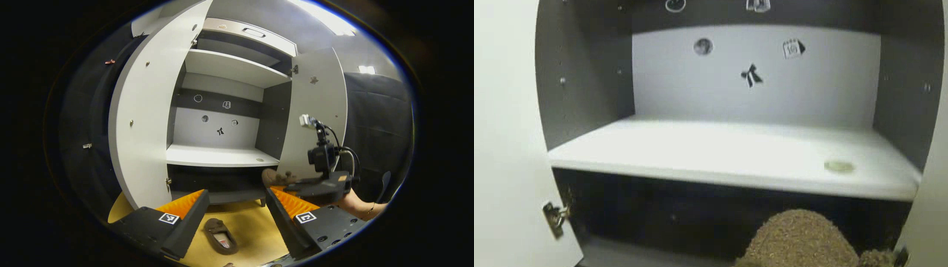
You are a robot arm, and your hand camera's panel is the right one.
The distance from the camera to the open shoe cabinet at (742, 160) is 300 mm.
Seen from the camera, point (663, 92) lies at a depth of 570 mm.
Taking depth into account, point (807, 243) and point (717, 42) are 467 mm apart.
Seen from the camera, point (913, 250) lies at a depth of 188 mm.
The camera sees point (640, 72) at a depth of 571 mm.
